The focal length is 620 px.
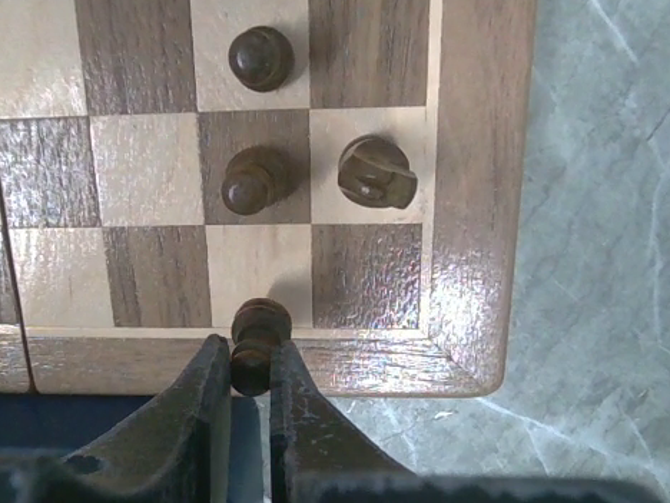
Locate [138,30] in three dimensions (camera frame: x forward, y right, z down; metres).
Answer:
(0.157, -0.051, -0.057)

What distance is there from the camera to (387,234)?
171 millimetres

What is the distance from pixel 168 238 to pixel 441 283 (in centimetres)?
7.8

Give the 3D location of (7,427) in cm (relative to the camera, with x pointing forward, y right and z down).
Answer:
(17.3, -9.7, 5.2)

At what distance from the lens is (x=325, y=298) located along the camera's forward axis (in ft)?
0.579

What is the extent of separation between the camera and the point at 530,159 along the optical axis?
0.190 meters

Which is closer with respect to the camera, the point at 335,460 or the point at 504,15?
the point at 335,460

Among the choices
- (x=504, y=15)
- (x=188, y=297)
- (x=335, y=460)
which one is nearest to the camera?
(x=335, y=460)

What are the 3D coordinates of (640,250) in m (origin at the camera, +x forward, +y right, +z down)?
(0.197, 0.093, 0.000)

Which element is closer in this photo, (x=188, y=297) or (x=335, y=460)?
(x=335, y=460)

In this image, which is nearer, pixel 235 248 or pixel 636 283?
pixel 235 248

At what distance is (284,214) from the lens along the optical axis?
0.170m

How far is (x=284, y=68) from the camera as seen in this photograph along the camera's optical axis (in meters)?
0.150

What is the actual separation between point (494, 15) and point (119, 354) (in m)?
0.139

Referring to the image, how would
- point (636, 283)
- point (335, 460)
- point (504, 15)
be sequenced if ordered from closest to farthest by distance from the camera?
point (335, 460) → point (504, 15) → point (636, 283)

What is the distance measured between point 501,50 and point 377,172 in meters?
0.054

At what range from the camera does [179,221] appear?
0.170 meters

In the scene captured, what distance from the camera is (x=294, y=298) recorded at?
0.579 feet

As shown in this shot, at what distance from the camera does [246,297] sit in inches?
6.94

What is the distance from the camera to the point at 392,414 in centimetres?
21.4

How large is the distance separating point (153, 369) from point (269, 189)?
2.91 inches

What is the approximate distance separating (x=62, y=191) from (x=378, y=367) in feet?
0.340
